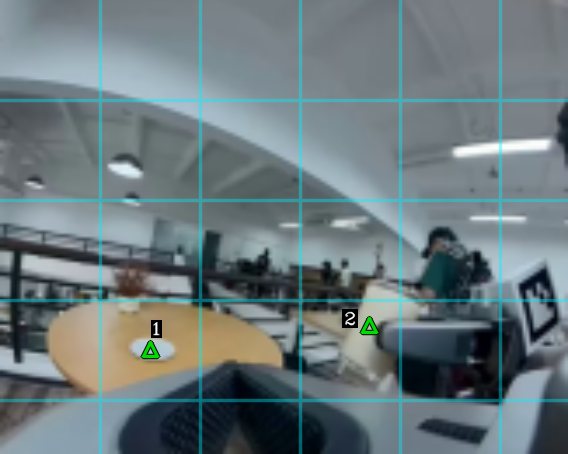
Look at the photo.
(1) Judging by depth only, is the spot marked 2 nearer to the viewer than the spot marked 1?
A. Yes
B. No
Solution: A
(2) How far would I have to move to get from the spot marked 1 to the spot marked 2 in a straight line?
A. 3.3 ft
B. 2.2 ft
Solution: B
